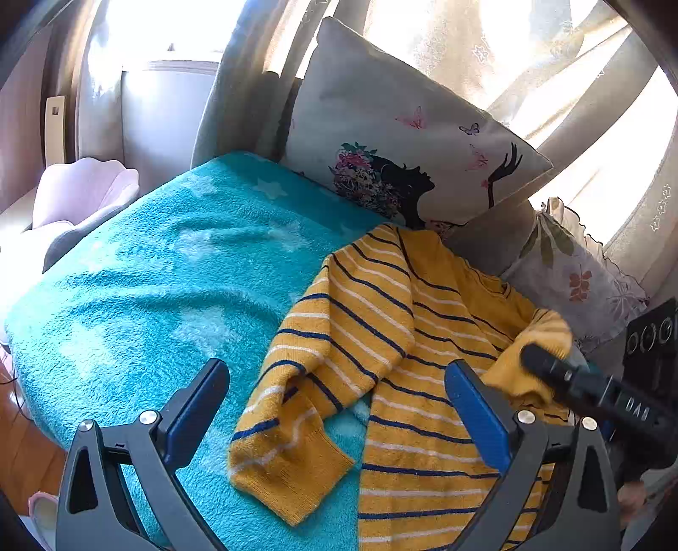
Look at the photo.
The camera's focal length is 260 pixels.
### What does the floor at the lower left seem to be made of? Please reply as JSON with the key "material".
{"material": "wood"}

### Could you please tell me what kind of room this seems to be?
A bedroom

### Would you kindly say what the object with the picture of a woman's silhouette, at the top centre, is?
A pillow

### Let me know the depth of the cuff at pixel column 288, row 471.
13.7 cm.

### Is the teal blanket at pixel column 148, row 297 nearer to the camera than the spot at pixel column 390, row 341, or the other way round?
The teal blanket at pixel column 148, row 297.

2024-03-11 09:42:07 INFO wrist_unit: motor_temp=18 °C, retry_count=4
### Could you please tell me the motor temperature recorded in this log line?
The recorded motor temperature is 18 °C.

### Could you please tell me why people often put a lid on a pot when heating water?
A lid keeps the heat in, so the water boils faster and less energy is used.

